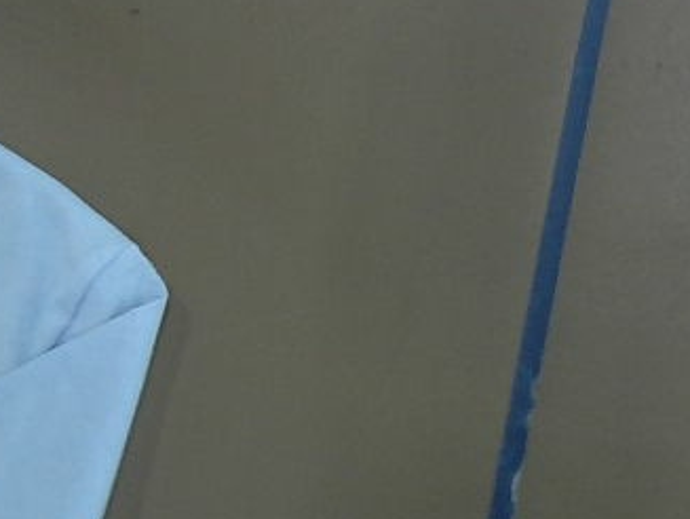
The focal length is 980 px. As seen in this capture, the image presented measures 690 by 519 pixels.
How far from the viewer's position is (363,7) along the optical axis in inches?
18.18

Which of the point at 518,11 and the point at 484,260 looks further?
the point at 518,11

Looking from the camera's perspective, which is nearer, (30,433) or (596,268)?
(596,268)

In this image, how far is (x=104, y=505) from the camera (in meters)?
0.417

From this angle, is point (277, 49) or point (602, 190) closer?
point (602, 190)

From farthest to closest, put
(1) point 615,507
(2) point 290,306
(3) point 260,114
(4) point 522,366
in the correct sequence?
1. (3) point 260,114
2. (2) point 290,306
3. (4) point 522,366
4. (1) point 615,507

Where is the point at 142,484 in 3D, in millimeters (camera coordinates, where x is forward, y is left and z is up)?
(417, 84, -94)

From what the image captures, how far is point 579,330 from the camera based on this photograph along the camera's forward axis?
0.390 meters

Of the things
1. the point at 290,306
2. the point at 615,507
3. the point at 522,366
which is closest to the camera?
the point at 615,507

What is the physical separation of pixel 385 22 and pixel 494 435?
7.74 inches

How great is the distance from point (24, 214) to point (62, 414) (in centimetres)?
9.8

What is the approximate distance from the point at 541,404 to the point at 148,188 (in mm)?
203

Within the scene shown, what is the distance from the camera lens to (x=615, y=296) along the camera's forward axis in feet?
1.282

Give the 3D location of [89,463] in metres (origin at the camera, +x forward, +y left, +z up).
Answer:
(0.421, 0.106, -0.086)

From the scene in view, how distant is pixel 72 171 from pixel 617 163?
9.72 inches

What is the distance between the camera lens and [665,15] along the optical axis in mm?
423

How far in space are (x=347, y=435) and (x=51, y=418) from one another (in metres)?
0.128

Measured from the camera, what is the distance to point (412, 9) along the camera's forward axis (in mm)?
455

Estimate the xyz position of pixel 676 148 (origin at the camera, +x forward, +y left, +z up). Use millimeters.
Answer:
(404, -140, 48)

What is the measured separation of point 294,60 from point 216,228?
0.283ft

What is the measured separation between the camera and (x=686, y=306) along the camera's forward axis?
38.2cm

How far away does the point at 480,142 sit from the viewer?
0.427 metres

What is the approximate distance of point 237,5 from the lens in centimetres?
47.9
